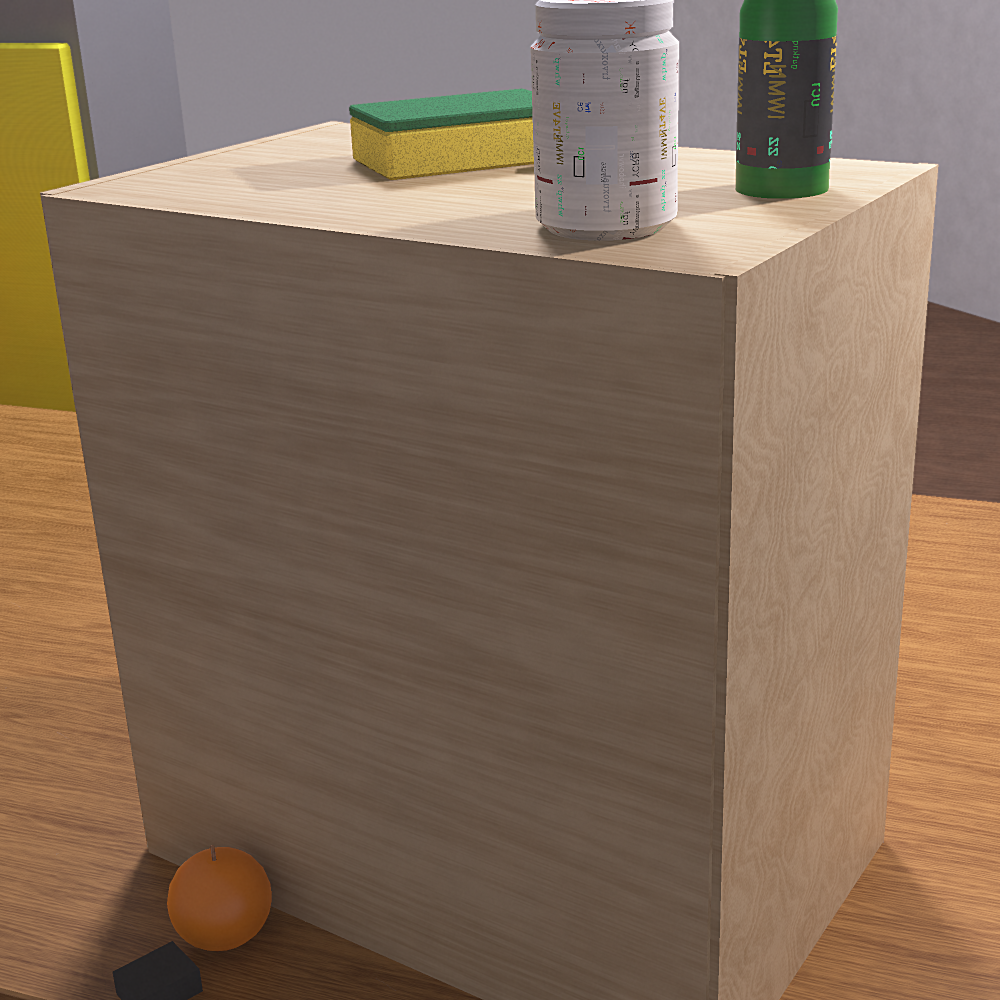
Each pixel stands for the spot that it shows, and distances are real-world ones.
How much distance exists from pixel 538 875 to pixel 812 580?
8.50 inches

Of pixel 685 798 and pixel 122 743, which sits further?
pixel 122 743

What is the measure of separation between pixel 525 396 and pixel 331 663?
22.5 cm

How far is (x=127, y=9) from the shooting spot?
6.276ft

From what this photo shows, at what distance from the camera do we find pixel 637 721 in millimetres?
708

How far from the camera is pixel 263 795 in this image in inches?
35.24

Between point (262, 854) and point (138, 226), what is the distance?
397mm

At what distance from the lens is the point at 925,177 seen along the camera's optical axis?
2.553ft

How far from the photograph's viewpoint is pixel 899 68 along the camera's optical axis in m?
4.923

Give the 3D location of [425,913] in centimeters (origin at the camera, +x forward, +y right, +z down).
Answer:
(84.9, -4.3, 24.1)

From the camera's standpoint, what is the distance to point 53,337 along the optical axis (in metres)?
1.990

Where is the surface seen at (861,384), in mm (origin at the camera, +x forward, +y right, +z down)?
(755, 187, -60)

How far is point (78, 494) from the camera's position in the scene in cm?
157.3

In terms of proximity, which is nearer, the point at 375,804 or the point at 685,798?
the point at 685,798

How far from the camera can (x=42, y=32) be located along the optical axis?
6.032 ft

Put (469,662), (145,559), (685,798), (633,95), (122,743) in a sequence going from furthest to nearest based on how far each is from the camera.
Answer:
(122,743) > (145,559) > (469,662) > (685,798) > (633,95)

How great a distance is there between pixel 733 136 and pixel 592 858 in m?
5.335
